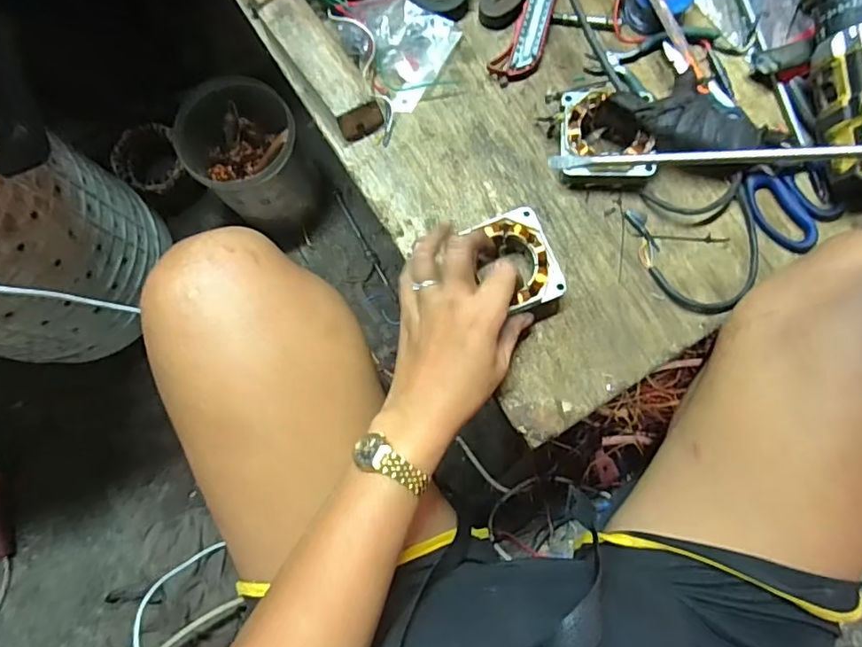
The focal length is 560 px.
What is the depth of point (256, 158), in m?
0.677
